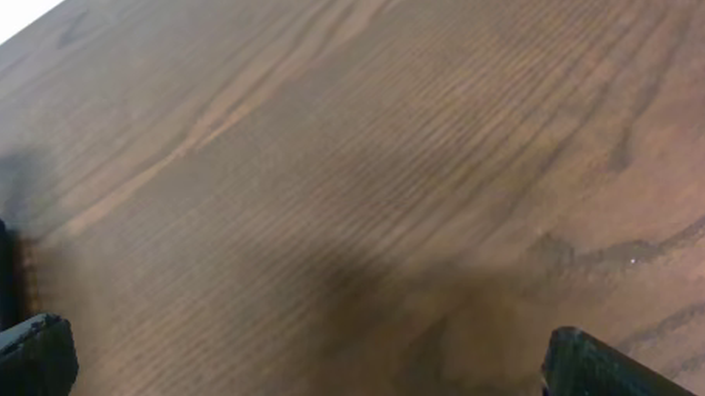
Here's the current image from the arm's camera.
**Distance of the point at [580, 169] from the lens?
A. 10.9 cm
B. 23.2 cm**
B

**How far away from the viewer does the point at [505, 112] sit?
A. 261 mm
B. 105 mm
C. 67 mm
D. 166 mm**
A

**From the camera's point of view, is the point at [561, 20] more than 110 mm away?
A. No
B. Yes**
B

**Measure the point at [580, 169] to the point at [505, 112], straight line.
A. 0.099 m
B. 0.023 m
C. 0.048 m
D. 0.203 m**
C

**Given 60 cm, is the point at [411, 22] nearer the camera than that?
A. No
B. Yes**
B

